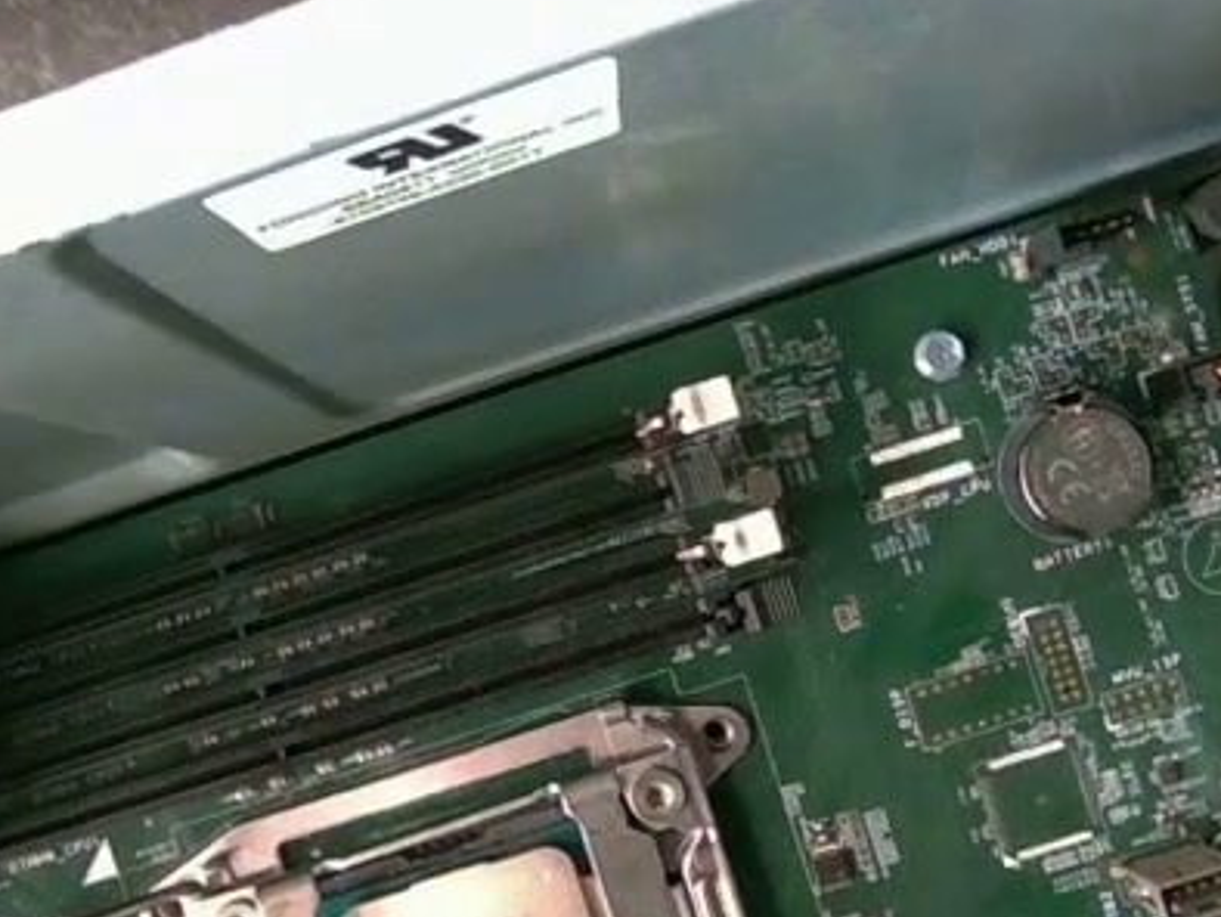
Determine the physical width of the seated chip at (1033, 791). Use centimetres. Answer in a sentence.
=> The physical width of the seated chip at (1033, 791) comes out to 1.5 cm.
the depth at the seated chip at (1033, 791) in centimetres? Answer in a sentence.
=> The seated chip at (1033, 791) has a depth from the camera of 19.5 cm.
